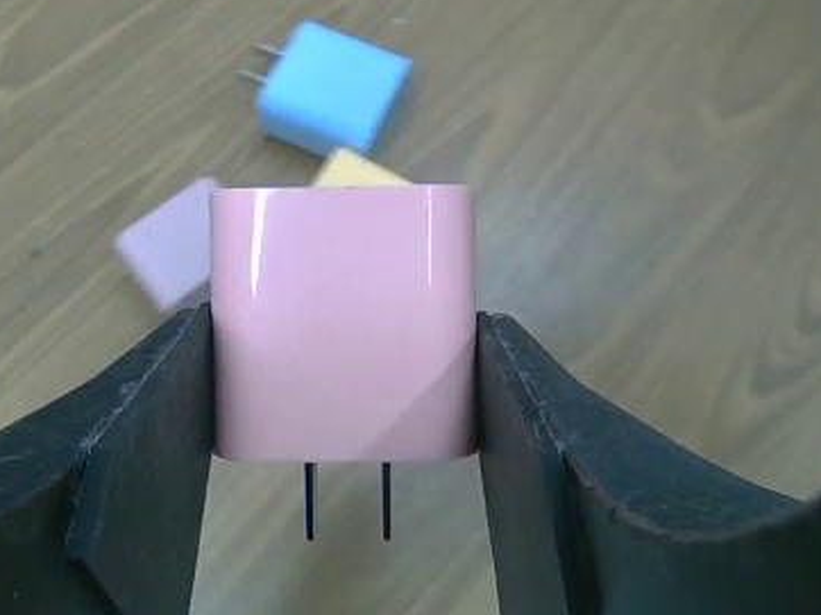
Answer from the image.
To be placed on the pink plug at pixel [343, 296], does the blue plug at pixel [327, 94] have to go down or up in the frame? down
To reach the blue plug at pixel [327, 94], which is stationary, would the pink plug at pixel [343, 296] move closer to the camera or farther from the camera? farther
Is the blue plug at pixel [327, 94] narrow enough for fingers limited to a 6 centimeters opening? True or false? true
